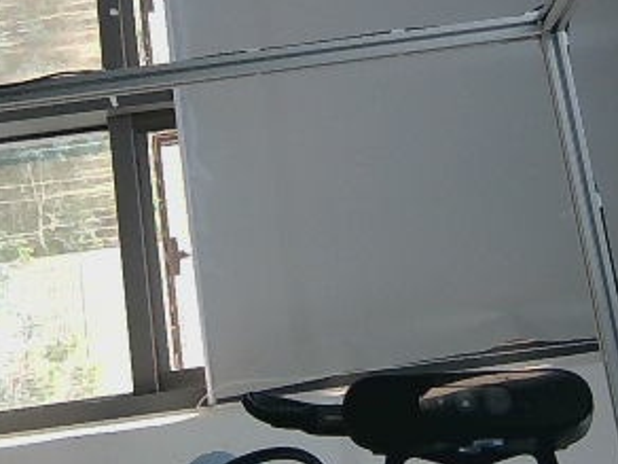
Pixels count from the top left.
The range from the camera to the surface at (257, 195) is 2.6 metres.
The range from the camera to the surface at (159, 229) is 2.7 metres.
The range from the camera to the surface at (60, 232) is 2.7 metres.
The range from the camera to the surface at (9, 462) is 2.3 metres.
